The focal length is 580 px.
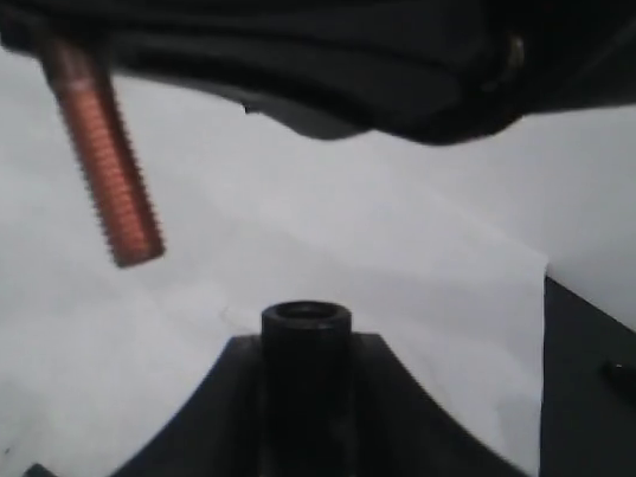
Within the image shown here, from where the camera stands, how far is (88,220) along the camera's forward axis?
0.40 m

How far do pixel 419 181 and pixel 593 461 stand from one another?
0.31 meters

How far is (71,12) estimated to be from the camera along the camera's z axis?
3.07 inches

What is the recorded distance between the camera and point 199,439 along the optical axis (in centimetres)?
8.0

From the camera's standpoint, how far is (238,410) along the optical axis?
8.8cm

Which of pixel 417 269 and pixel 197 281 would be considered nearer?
pixel 197 281

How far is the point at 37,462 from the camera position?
0.29 metres

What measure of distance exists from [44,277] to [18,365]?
0.202ft

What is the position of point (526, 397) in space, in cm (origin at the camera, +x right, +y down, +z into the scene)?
(16.7, 12.7, 48.5)

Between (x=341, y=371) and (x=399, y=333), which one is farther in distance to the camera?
(x=399, y=333)

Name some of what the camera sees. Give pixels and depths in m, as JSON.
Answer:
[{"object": "held sleeve", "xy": [307, 359], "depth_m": 0.105}]

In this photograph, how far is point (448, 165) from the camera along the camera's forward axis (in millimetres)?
611

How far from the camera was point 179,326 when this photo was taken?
380mm

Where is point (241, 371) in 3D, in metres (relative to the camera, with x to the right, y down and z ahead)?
(-0.013, 0.022, 0.099)

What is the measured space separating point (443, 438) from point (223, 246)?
1.238 ft

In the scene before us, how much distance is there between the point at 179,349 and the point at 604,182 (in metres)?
0.41

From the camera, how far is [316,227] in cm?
51.2

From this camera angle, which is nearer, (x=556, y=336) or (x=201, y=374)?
(x=201, y=374)
